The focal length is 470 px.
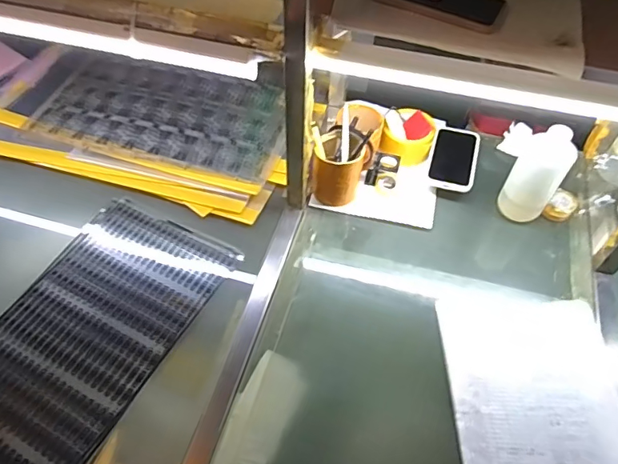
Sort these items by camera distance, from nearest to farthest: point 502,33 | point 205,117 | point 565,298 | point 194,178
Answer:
1. point 502,33
2. point 565,298
3. point 194,178
4. point 205,117

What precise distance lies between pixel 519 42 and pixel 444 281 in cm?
34.8

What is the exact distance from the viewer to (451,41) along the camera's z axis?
61.6 cm

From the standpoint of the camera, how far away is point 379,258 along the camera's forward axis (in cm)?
78.4

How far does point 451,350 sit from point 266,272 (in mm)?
300

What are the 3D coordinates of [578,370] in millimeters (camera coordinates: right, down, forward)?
(365, 189, 645)

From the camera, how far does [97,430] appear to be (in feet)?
1.960

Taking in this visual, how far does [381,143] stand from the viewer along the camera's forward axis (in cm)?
89.0

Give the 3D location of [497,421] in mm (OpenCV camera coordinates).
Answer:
(246, 247, 615)

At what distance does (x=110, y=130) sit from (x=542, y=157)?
0.786 metres

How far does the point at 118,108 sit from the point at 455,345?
0.804 meters

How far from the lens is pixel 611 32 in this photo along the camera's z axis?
1.687 m

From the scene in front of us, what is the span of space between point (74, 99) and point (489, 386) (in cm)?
96.8

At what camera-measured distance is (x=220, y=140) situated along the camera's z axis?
923mm

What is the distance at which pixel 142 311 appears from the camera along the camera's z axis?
70.4 cm

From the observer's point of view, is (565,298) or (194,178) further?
(194,178)

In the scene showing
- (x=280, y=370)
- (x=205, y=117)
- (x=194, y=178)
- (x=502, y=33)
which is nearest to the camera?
(x=502, y=33)

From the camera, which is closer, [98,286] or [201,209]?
[98,286]

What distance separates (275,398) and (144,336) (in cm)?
21.2

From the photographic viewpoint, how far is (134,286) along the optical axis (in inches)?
28.81

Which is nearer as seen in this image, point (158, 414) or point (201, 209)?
point (158, 414)

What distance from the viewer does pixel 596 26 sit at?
1703 millimetres

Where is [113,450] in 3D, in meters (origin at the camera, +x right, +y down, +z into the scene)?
(-0.248, 0.277, 0.583)
